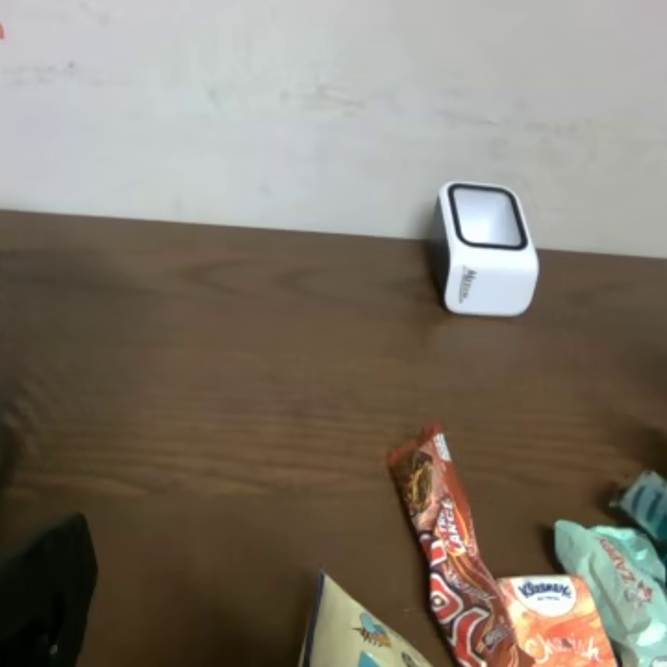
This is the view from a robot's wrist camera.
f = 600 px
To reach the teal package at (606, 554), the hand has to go right.
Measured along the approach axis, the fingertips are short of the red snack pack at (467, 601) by 14.8 cm.
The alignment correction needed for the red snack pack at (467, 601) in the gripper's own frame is 4.6 cm to the right and 18.9 cm down.
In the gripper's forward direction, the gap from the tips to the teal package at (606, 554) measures 17.8 cm.
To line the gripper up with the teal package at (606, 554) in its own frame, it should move 12.9 cm to the right and 18.8 cm down.
